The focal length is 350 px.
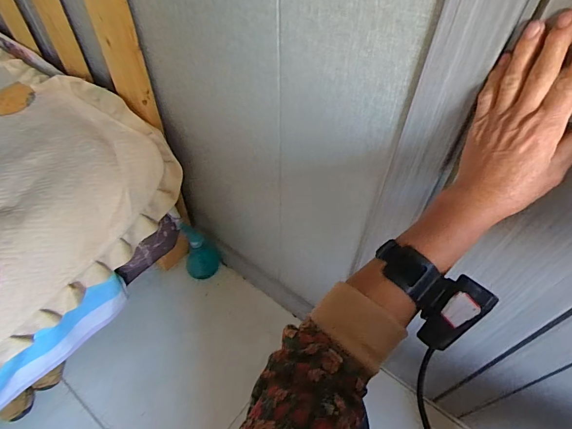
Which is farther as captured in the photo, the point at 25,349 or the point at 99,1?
the point at 25,349

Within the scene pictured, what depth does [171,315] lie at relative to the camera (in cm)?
102.3

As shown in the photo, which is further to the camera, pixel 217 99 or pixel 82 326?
pixel 82 326

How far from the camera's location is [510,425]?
75.7 centimetres

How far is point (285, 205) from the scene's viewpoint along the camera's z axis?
0.716 metres

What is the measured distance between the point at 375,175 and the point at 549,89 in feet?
0.787

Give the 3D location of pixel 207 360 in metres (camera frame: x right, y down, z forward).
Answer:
(-0.235, 0.434, 1.059)

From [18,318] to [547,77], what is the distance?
0.837 meters

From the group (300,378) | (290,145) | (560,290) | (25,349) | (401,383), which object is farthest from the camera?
(401,383)

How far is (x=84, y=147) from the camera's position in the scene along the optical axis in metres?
0.799

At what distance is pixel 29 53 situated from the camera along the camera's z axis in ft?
3.213

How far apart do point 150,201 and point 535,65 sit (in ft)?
2.310

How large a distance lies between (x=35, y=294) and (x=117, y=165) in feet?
0.956

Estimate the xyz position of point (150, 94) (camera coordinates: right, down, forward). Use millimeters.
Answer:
(-275, -243, 718)

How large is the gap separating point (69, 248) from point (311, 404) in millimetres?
659

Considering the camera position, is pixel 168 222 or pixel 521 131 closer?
pixel 521 131

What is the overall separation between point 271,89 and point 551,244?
0.415 metres

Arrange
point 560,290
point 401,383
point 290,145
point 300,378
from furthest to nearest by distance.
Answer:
point 401,383 → point 290,145 → point 560,290 → point 300,378

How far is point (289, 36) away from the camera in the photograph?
1.478ft

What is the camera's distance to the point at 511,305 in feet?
1.642

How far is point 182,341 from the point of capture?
3.413 feet

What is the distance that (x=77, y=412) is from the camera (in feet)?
2.993

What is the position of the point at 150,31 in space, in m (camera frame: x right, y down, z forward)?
(-0.240, -0.323, 0.629)
